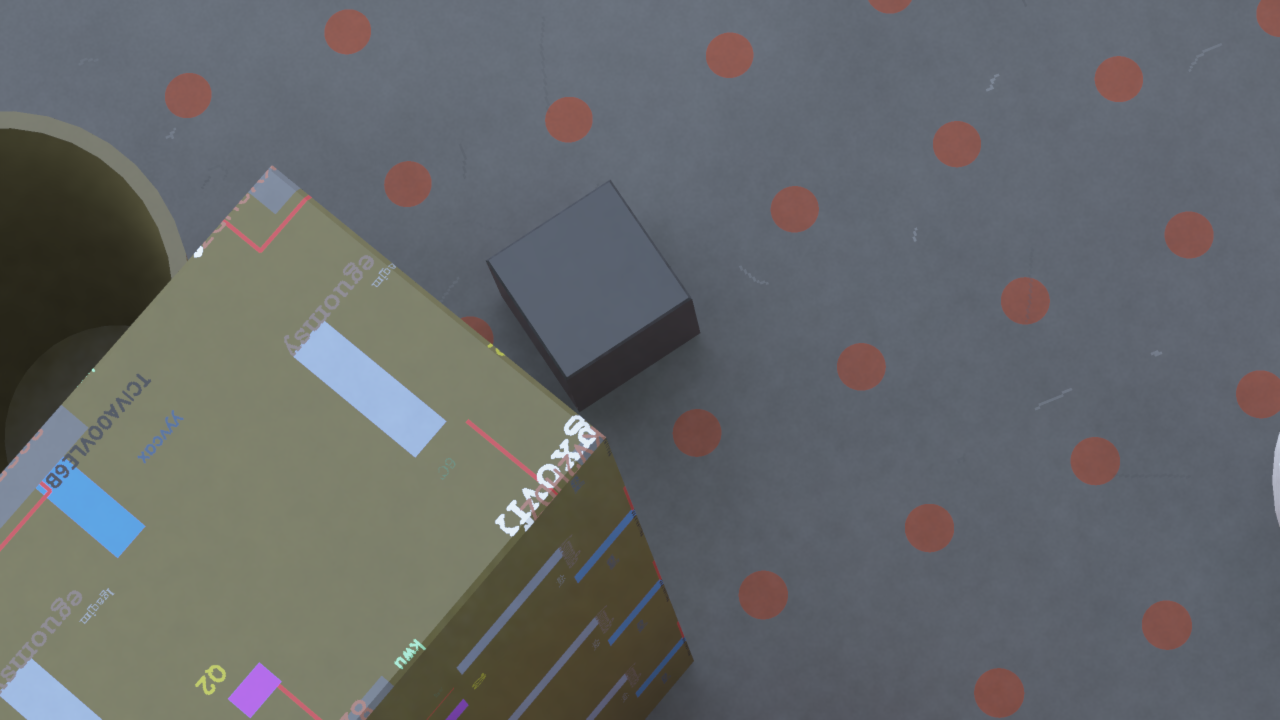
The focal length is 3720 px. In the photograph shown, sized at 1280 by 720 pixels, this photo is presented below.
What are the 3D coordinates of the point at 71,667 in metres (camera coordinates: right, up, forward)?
(-0.077, -0.042, 0.504)

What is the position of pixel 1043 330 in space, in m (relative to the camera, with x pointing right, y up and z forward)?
(0.077, 0.006, 0.713)

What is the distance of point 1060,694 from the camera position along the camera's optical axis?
697mm

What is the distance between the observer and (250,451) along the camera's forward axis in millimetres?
509

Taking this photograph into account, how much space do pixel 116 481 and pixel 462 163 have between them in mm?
230

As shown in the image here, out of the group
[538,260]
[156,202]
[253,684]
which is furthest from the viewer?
[538,260]

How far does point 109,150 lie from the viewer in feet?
2.058

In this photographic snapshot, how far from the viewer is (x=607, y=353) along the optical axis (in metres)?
0.690

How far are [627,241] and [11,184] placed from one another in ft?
0.380

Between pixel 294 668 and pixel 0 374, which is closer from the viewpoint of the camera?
pixel 294 668

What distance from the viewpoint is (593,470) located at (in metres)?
0.514

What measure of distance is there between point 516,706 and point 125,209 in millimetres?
124

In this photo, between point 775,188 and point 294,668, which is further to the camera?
point 775,188

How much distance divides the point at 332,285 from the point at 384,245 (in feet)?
0.701

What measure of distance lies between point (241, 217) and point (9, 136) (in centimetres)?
12.9

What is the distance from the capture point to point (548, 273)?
69.4 centimetres

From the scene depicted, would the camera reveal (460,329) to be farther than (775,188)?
No

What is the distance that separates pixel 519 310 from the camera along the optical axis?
0.693 m

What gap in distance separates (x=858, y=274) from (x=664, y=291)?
0.152 ft

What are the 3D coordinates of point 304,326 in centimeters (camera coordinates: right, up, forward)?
(-4.6, 0.5, 51.2)

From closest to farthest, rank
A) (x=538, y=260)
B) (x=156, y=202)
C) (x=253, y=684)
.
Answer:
1. (x=253, y=684)
2. (x=156, y=202)
3. (x=538, y=260)

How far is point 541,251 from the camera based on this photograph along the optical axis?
69.5cm

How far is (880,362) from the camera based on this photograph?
0.714 meters
